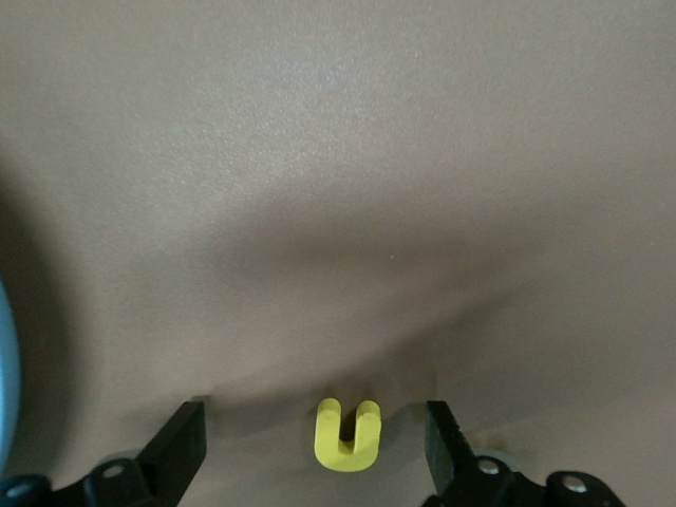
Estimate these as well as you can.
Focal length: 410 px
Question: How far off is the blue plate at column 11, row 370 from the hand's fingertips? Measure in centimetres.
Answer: roughly 10.2 cm

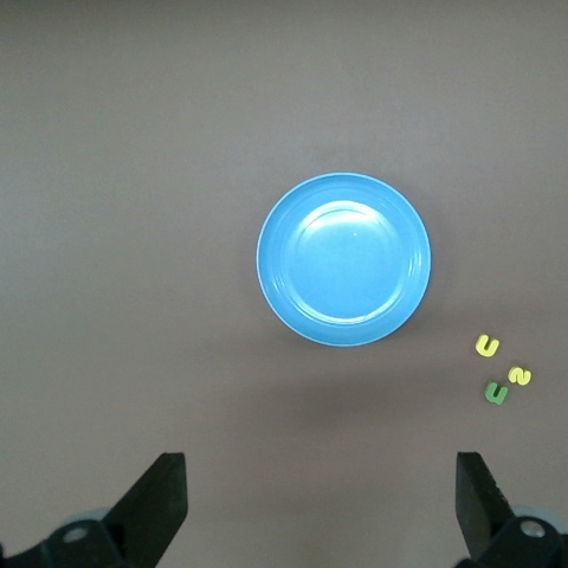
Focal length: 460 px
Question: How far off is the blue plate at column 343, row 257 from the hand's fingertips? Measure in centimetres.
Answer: roughly 38.8 cm

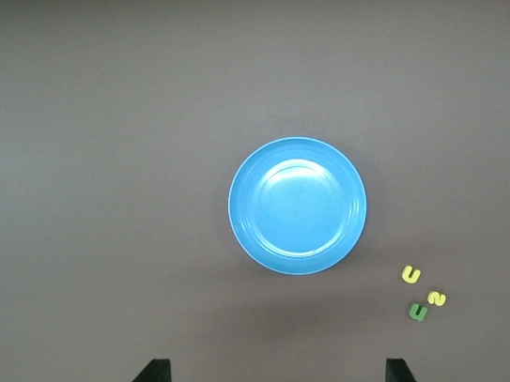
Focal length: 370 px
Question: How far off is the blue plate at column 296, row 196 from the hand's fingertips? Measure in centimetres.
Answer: roughly 39.0 cm

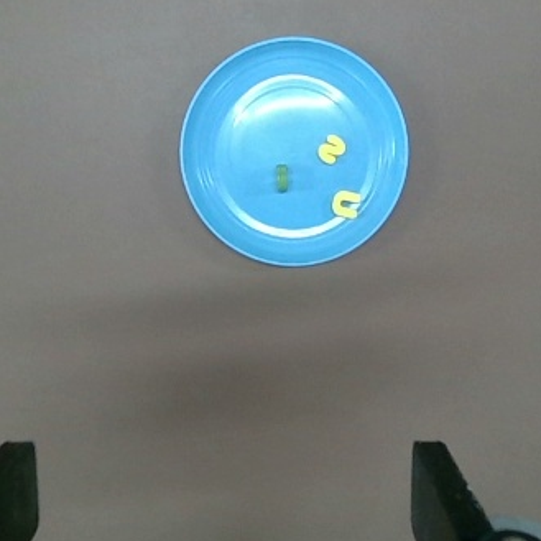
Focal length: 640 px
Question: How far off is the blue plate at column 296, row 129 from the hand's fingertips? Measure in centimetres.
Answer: roughly 43.1 cm

